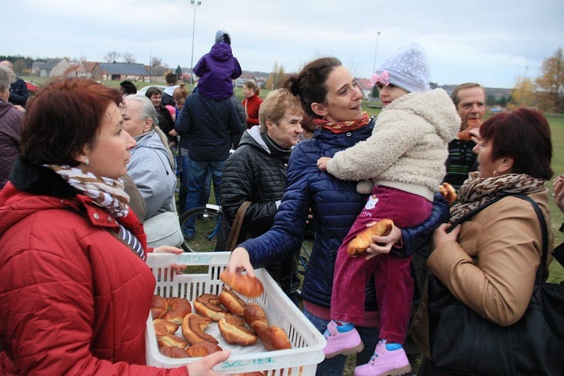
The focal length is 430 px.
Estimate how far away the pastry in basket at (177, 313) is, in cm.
193.7
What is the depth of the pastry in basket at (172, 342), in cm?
167.0
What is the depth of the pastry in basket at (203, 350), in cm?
154.9
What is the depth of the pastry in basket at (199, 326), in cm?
175.8
